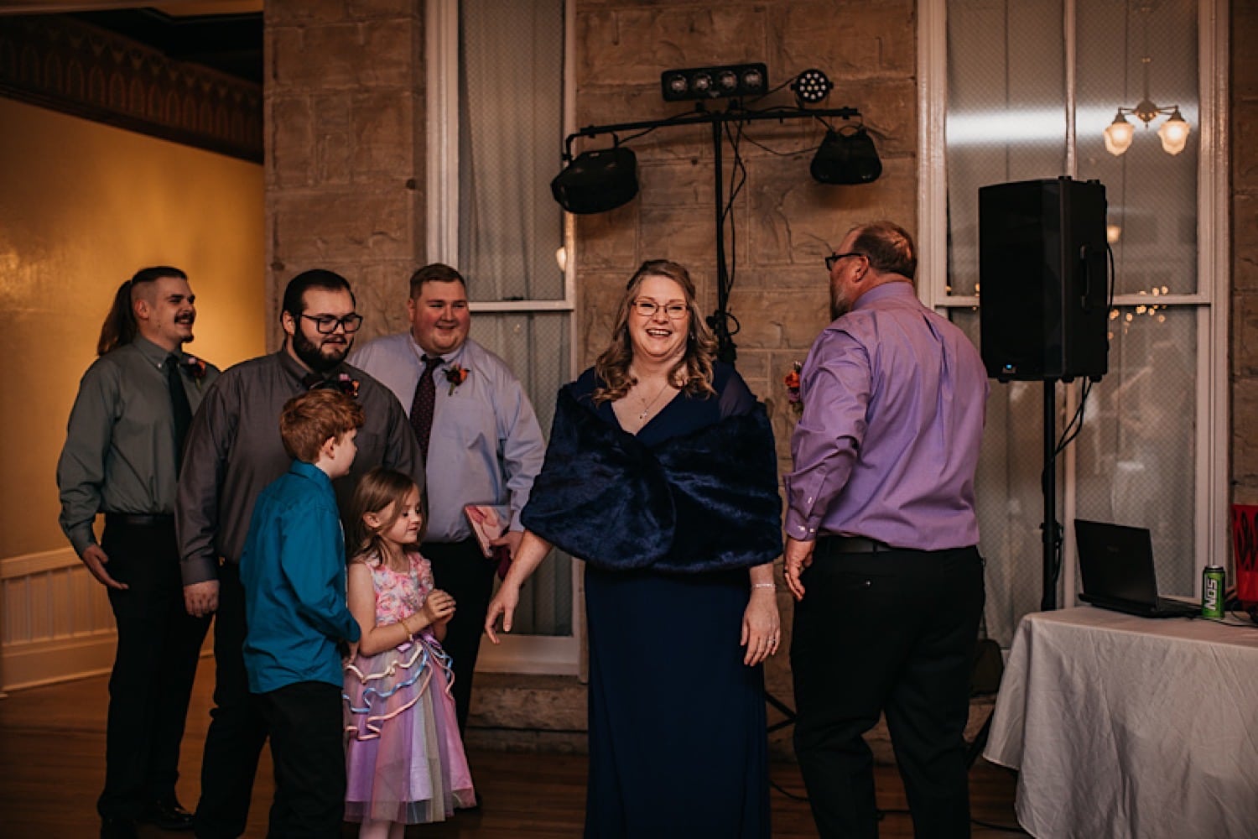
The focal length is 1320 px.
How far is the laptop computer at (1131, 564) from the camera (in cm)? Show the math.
Endpoints: (1079, 595), (1200, 611)
Real size: about 34.1 cm
Apparent size = sqrt((1200 - 1079)^2 + (611 - 595)^2) = 122 px
Distance from the camera = focal length * real size / apparent size = 1320 * 34.1 / 122 = 369.0 cm
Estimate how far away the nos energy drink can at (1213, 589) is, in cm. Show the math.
Endpoints: (1213, 564), (1213, 620)
Real size: about 14.8 cm
Apparent size = 620 - 564 = 56 px
Distance from the camera = focal length * real size / apparent size = 1320 * 14.8 / 56 = 348.9 cm
